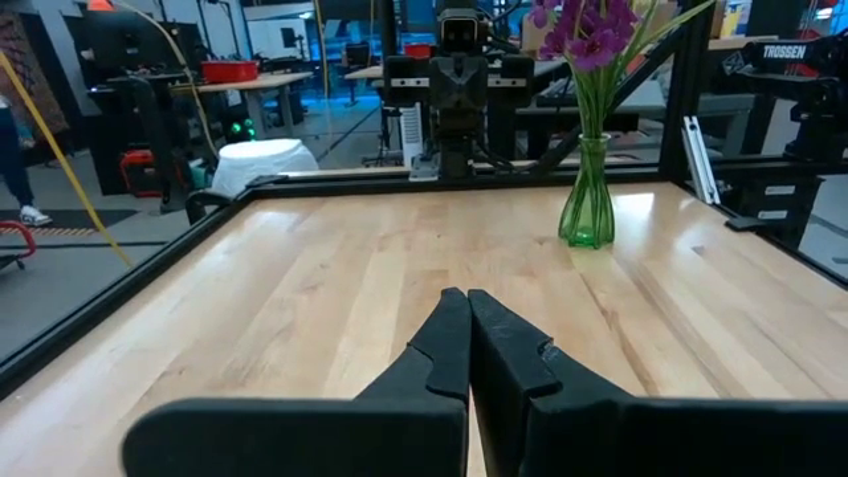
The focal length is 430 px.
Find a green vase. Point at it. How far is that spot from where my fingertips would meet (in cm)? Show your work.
Where the fingertips would meet: at (467, 317), depth ≈ 11.0 cm
Green vase: at (587, 220), depth ≈ 51.0 cm
Forward = object depth - fingertip depth = 51.0 - 11.0 = 40.0 cm
Right of the fingertips ≈ 18.1 cm
Down from the fingertips ≈ -4.5 cm
Distance = √(forward² + right² + down²) = √(40.0² + 18.1² + (-4.5)²) = 44.1 cm
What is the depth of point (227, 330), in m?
0.405
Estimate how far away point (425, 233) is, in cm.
58.3
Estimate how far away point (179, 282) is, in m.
0.498
